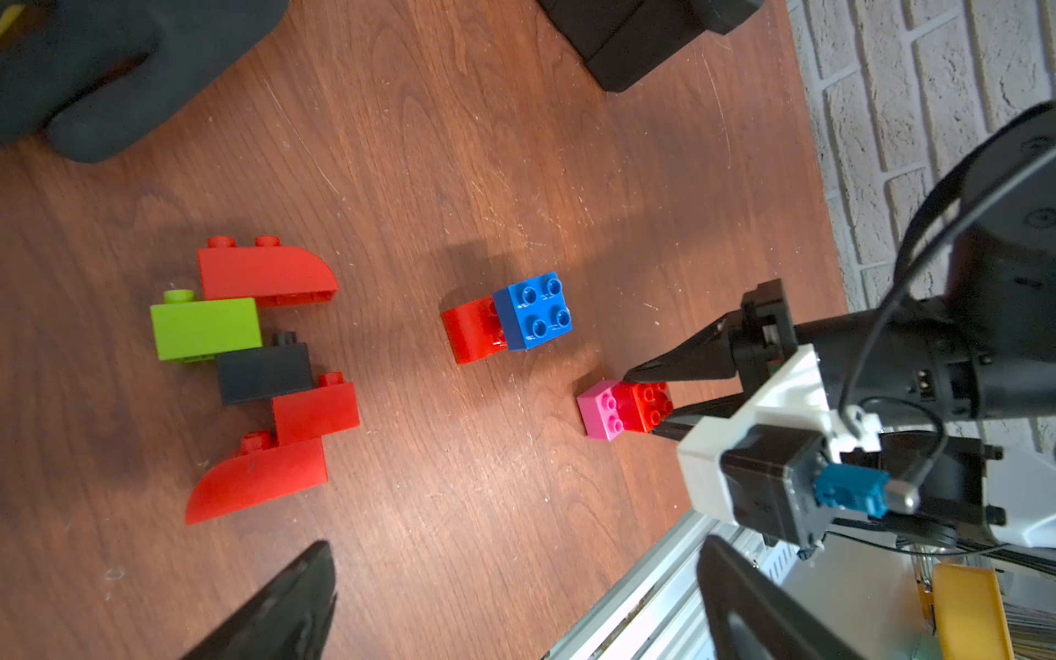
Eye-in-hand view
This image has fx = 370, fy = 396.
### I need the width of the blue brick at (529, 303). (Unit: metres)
Approx. 0.036 metres

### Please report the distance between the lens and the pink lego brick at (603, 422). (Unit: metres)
Approx. 0.261 metres

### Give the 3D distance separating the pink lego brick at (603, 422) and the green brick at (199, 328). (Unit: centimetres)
Approx. 22.5 centimetres

